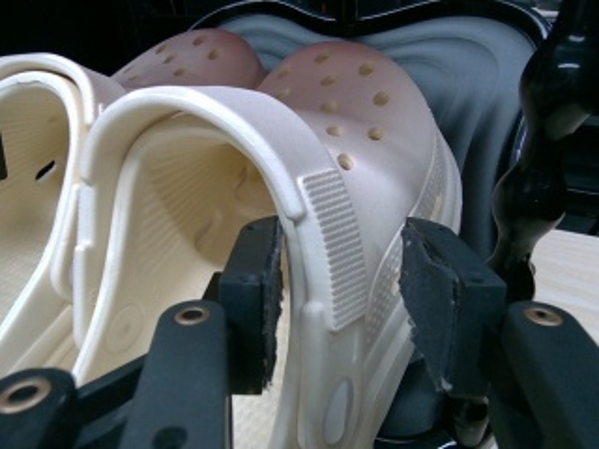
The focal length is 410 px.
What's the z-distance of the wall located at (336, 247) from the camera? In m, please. Roughly 0.093 m
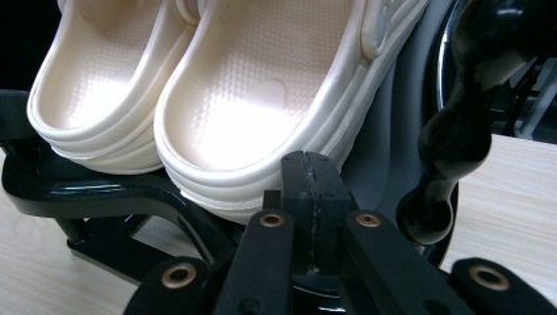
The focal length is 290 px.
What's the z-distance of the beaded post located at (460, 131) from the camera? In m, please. Roughly 0.070 m
